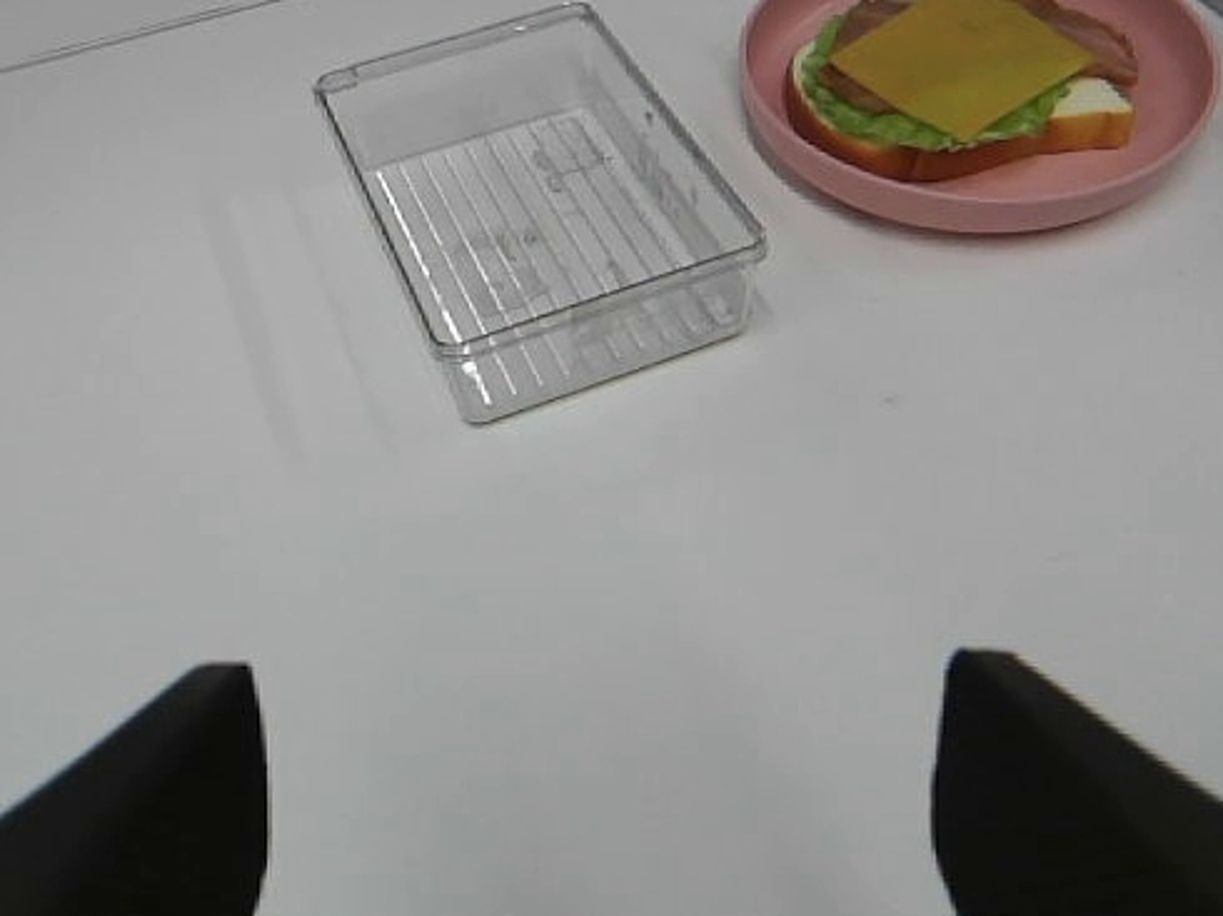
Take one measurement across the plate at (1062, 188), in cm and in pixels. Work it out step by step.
Physical size ≈ 20.4 cm
Edge pixels: (742, 81), (1219, 81)
Size in the image = 1219 - 742 = 477 px
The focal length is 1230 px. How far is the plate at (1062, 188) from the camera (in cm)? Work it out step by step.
Depth = focal length · physical size / size in the image = 1230 · 20.4 / 477 = 52.6 cm
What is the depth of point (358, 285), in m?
0.53
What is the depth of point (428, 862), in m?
0.36
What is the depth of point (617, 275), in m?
0.52
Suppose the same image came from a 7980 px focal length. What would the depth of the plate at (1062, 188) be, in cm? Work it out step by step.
Depth = focal length · physical size / size in the image = 7980 · 20.4 / 477 = 341.3 cm
